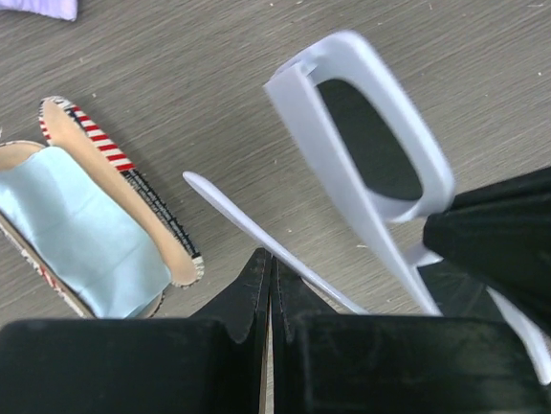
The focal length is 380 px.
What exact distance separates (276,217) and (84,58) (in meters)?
0.19

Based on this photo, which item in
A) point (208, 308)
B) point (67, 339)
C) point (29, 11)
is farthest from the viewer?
point (29, 11)

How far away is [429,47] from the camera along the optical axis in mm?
297

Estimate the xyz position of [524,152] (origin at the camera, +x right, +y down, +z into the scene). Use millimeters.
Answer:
(206, -45, 308)

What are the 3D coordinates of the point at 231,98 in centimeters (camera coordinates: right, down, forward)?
(-3.4, -8.4, 29.1)

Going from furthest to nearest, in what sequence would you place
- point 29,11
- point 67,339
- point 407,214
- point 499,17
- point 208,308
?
point 499,17
point 29,11
point 407,214
point 208,308
point 67,339

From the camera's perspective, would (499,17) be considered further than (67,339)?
Yes

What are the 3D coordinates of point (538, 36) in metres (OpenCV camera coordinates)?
(0.212, -0.137, 0.302)

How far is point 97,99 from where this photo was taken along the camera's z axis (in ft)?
0.93

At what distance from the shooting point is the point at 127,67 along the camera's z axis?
285 millimetres

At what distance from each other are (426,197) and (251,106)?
0.666 ft

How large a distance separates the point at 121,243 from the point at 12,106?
133 mm

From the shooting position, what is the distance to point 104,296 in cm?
25.5

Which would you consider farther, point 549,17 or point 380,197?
point 549,17

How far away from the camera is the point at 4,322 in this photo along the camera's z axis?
0.29 metres

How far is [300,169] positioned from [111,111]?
0.15 m

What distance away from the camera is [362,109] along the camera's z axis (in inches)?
4.12

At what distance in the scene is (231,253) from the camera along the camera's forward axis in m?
0.30

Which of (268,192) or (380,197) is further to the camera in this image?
(268,192)

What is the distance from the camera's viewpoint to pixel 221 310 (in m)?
0.08

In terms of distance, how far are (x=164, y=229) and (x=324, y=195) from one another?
12.6 cm

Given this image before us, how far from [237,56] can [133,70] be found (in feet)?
0.26

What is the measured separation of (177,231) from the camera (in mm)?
244
